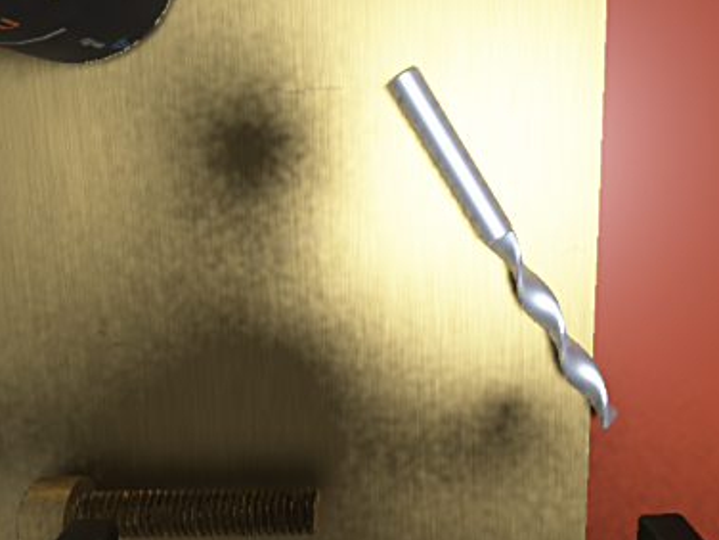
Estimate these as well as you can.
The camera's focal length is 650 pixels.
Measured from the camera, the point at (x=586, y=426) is 16.9cm away.
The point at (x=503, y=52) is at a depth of 15.3cm.
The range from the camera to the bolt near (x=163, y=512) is 16.5cm.
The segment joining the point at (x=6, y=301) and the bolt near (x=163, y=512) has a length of 6.7cm.
